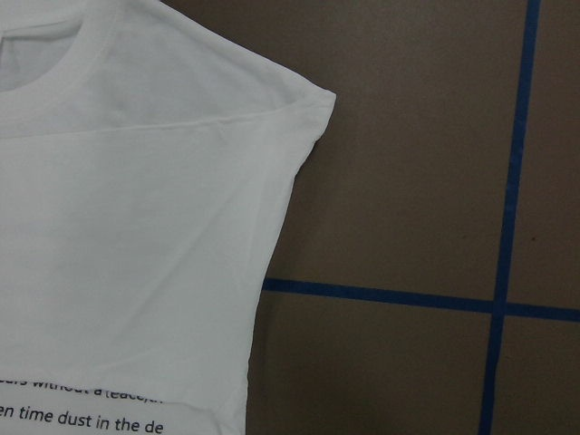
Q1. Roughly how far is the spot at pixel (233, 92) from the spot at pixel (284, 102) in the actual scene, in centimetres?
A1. About 4.0 cm.

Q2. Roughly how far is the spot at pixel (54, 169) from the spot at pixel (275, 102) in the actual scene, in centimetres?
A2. About 17.6 cm.

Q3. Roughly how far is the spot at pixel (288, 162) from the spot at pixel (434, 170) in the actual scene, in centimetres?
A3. About 11.5 cm.

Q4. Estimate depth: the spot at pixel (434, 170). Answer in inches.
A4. About 12.9 in.

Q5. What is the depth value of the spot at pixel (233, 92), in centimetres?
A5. About 32.3 cm.

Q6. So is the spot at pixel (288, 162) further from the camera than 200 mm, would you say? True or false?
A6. True.

